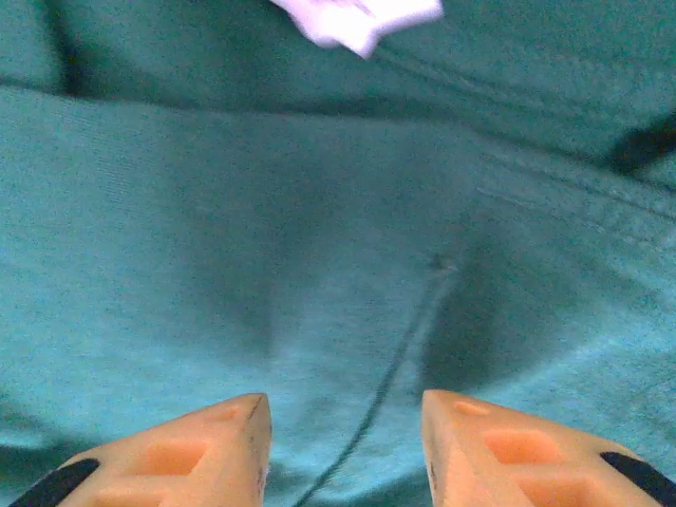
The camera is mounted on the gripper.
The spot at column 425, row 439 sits 9.2 centimetres from the camera.
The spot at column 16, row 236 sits 10.4 centimetres from the camera.
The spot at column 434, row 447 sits 8.3 centimetres from the camera.
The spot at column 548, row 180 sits 8.5 centimetres from the camera.
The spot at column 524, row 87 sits 7.9 centimetres from the camera.
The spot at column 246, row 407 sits 8.1 centimetres from the camera.
